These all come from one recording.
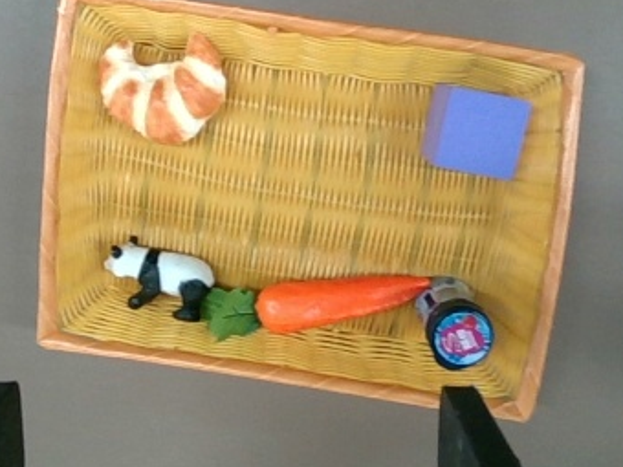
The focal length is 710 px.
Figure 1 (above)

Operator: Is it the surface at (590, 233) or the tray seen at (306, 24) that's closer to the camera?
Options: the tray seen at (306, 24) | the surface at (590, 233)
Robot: the tray seen at (306, 24)
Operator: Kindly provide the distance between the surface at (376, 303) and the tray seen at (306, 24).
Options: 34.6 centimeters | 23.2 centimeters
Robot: 23.2 centimeters
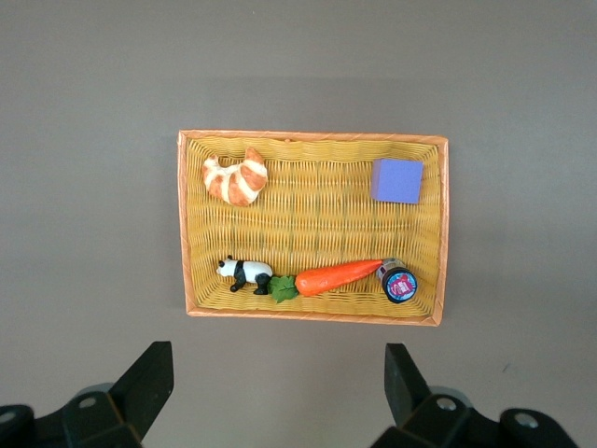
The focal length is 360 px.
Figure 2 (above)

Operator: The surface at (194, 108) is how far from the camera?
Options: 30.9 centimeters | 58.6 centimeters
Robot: 58.6 centimeters
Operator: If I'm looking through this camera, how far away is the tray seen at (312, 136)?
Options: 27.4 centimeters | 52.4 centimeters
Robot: 52.4 centimeters
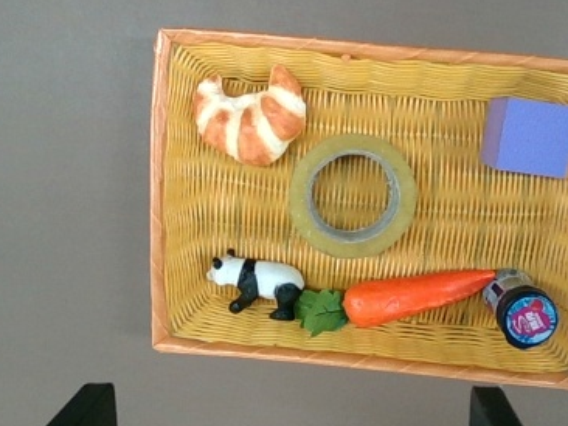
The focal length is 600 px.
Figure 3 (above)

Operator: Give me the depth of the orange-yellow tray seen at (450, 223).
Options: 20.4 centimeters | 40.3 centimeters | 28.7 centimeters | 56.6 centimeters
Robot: 56.6 centimeters
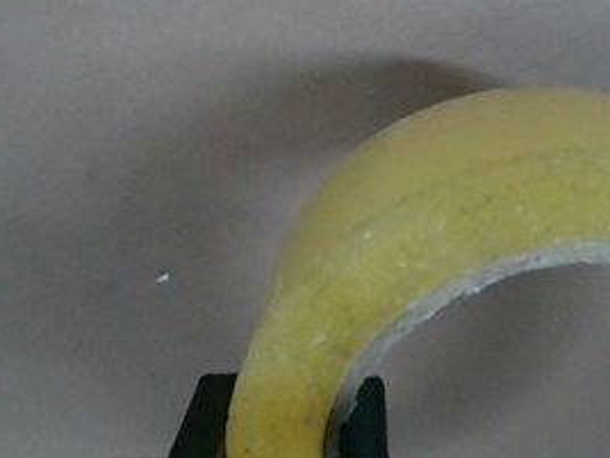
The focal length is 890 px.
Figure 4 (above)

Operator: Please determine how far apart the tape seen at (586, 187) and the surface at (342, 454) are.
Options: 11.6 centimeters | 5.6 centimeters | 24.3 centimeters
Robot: 5.6 centimeters
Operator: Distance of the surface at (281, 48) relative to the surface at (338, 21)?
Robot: 1.5 centimeters
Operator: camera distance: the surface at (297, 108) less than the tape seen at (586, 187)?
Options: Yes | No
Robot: No
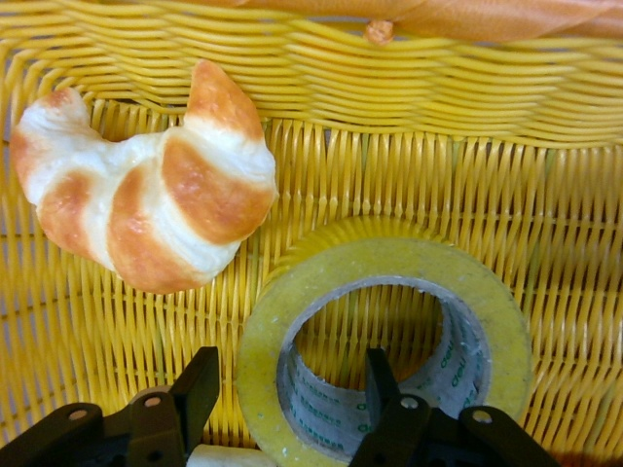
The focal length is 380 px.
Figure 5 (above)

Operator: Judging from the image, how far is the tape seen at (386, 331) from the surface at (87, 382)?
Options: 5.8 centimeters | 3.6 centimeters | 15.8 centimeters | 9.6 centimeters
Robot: 15.8 centimeters
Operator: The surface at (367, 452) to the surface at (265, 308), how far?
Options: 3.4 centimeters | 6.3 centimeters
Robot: 6.3 centimeters
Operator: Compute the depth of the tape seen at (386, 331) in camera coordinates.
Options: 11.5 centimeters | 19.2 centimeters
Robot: 19.2 centimeters
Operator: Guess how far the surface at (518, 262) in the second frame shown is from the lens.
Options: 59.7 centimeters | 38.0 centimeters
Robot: 59.7 centimeters
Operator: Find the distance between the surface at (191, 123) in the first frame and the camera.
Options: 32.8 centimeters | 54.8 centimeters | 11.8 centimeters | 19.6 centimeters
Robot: 54.8 centimeters
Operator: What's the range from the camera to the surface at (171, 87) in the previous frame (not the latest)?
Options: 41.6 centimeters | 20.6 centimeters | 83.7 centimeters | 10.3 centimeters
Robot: 20.6 centimeters
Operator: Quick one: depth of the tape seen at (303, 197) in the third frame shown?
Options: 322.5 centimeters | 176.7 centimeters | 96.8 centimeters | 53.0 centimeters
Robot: 53.0 centimeters
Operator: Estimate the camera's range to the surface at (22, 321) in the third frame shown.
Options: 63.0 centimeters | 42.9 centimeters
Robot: 63.0 centimeters
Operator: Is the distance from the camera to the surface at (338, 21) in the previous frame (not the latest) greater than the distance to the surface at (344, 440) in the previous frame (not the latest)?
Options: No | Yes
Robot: Yes
